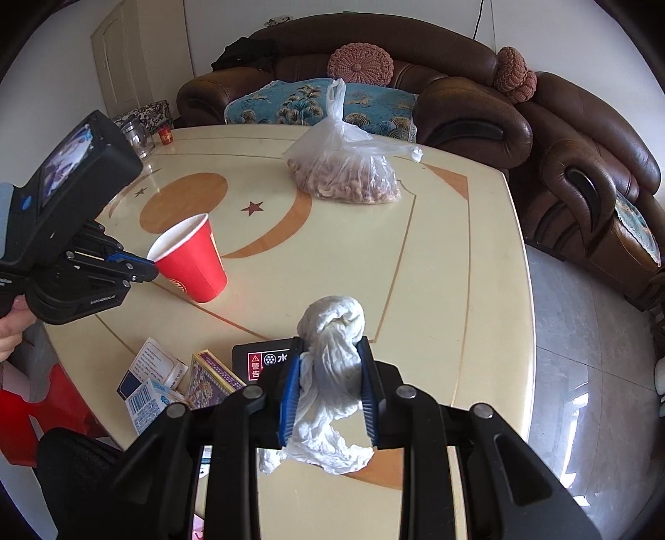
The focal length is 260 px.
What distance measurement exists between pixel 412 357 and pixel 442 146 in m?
0.911

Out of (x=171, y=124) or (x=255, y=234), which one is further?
(x=171, y=124)

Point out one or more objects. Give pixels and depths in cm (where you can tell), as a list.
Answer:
- small lit screen [67,160]
- cream table [457,249]: 33.6 cm

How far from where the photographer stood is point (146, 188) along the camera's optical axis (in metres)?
0.477

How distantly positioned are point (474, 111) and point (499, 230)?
2.105ft

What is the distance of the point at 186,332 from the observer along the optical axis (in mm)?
268

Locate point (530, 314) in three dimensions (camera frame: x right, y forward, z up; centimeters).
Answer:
(27.7, 27.0, -4.7)

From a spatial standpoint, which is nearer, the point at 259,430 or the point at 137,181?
the point at 259,430

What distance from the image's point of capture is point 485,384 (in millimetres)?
224

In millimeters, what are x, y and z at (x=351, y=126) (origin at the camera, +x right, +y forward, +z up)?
(33, 330, 229)

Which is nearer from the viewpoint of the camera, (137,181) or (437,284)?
(437,284)

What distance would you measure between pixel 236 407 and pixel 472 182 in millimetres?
562

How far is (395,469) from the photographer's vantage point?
183 millimetres

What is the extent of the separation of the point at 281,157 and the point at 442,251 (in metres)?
0.382

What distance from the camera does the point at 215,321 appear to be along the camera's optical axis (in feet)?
0.909

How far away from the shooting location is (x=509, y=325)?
263 mm

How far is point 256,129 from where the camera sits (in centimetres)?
62.4

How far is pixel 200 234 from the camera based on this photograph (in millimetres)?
235
